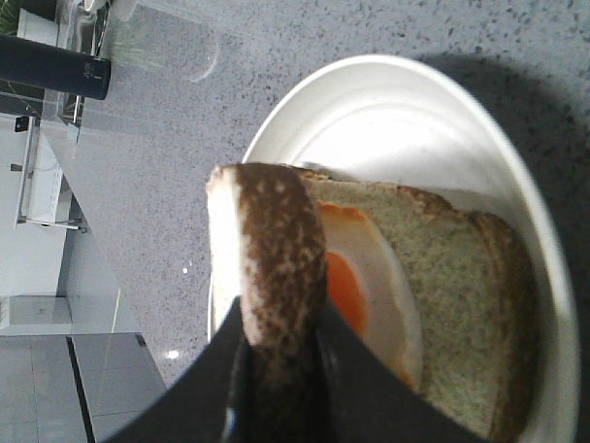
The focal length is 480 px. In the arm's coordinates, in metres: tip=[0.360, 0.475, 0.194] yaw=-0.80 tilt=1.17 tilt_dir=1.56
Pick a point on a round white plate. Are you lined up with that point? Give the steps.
Round white plate: at (371, 118)
Where the gripper would land if it went straight down: (440, 334)
Error right in the image ~ -0.030 m
Error up in the image ~ 0.090 m
Image right, in the arm's axes = (cos(yaw), sin(yaw)) = (cos(-0.80), sin(-0.80)) = (0.697, -0.717)
Image up, in the arm's axes = (-sin(yaw), cos(yaw)) = (0.717, 0.697)
Move = error right * image right + error up * image up = -0.030 * (0.697, -0.717) + 0.090 * (0.717, 0.697) = (0.044, 0.084) m
New position = tip + move = (0.360, 0.475) + (0.044, 0.084) = (0.404, 0.559) m
Distance to move = sqrt(0.044**2 + 0.084**2) = 0.095 m
Lined up (within 0.02 m)? 0.095 >= 0.02, so no
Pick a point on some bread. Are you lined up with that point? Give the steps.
Bread: at (464, 258)
Where the gripper would land if it went straight down: (440, 334)
Error right in the image ~ 0.012 m
Error up in the image ~ 0.020 m
Image right, in the arm's axes = (cos(yaw), sin(yaw)) = (cos(-0.80), sin(-0.80)) = (0.697, -0.717)
Image up, in the arm's axes = (-sin(yaw), cos(yaw)) = (0.717, 0.697)
Move = error right * image right + error up * image up = 0.012 * (0.697, -0.717) + 0.020 * (0.717, 0.697) = (0.023, 0.005) m
New position = tip + move = (0.360, 0.475) + (0.023, 0.005) = (0.383, 0.480) m
Distance to move = sqrt(0.023**2 + 0.005**2) = 0.024 m
Lined up (within 0.02 m)? 0.024 >= 0.02, so no
